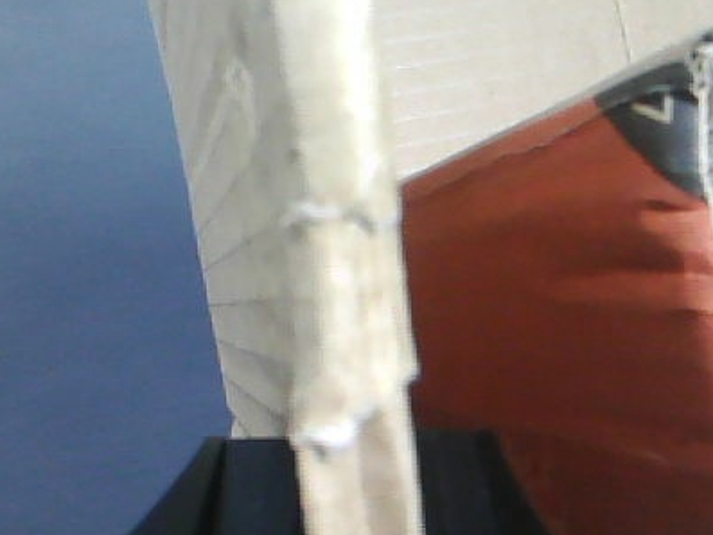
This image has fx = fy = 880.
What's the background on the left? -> A plain blue surface
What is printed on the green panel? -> The panel is red, not green, with a dark rounded mark.
Which sits in front relative to the camera, pixel (333,422) or pixel (126,304)? Format: JSON -> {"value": "pixel (333,422)"}
Let me know whether pixel (451,0) is farther from the camera than 20 inches. Format: JSON -> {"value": false}
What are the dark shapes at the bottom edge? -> Likely the gripper's fingers
How far does the red printed carton at (570,352) lie from the point of view of this shot? Answer in inches. Format: JSON -> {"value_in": 6.0}
